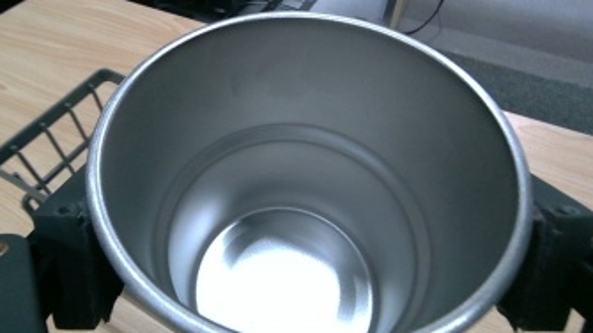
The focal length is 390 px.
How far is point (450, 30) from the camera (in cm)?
164.3
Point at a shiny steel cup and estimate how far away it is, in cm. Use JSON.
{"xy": [308, 176], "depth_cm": 12.2}
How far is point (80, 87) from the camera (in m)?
0.24
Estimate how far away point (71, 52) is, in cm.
43.9
